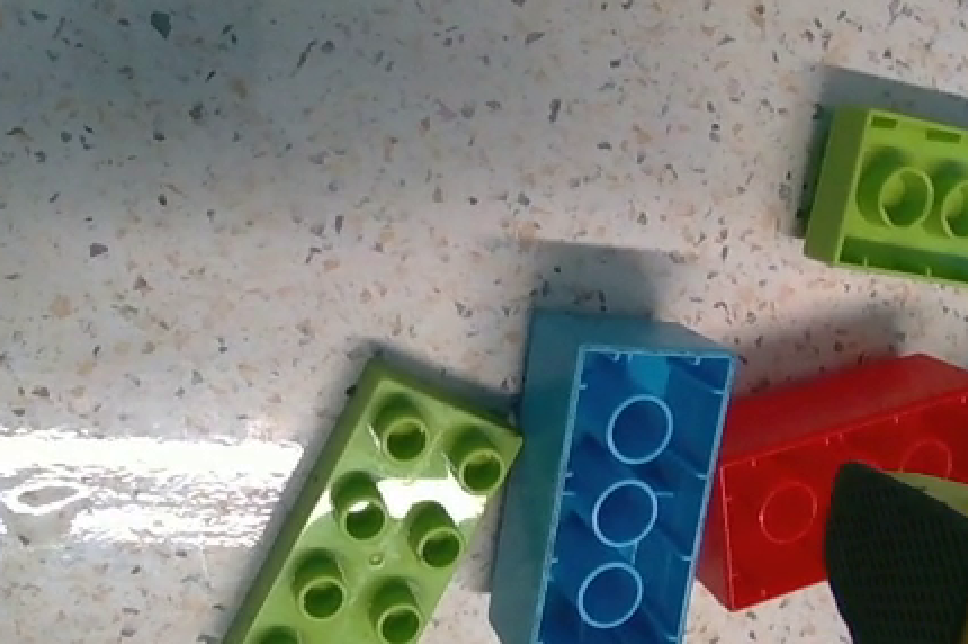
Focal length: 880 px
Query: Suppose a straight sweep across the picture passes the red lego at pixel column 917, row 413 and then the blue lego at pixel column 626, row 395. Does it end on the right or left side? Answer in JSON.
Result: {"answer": "left"}
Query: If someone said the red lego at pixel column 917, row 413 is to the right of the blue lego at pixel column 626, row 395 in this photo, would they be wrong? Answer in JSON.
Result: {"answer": "no"}
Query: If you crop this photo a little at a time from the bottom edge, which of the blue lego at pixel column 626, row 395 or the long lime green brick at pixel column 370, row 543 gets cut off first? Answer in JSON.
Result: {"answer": "the long lime green brick"}
